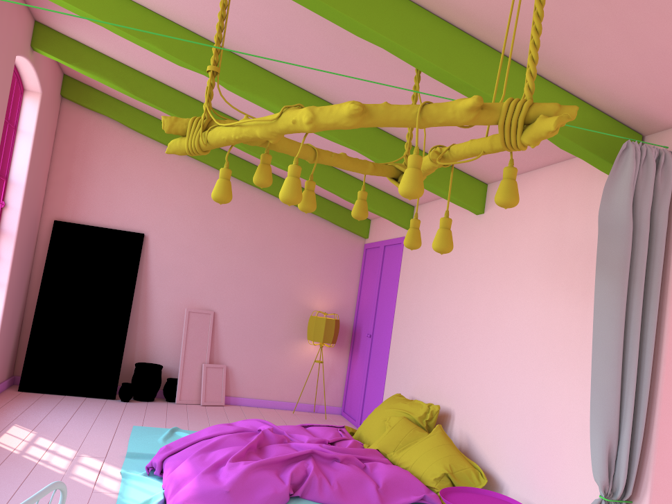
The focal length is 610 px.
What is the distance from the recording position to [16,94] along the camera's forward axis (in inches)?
278

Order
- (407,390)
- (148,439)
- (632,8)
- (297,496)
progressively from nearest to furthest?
(632,8) → (297,496) → (148,439) → (407,390)

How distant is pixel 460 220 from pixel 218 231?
388 cm

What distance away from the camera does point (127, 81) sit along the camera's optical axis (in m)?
6.74

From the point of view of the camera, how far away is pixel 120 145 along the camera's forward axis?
848cm

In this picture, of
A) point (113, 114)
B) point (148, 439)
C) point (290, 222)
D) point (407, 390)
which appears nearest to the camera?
point (148, 439)

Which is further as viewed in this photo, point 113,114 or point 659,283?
point 113,114

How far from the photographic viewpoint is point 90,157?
8367mm

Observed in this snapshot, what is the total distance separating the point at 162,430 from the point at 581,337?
4558mm

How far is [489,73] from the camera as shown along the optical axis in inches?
140

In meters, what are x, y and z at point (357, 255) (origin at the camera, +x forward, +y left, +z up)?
(9.27, -0.33, -0.05)

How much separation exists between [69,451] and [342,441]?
2.43 metres

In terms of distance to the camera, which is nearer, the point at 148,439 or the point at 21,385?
the point at 148,439

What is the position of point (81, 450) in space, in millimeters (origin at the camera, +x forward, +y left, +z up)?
(5512, 2288, -1787)

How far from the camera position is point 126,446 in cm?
585

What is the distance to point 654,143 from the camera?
3.74 metres

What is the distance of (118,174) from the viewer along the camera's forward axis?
8450 millimetres

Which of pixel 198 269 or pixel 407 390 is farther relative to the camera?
pixel 198 269

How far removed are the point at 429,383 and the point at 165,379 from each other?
13.1ft

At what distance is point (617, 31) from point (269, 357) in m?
6.81

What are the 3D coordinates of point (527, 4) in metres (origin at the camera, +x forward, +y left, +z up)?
(3.10, -0.96, 1.24)

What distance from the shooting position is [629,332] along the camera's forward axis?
3.44 metres

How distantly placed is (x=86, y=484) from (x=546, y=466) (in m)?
3.41
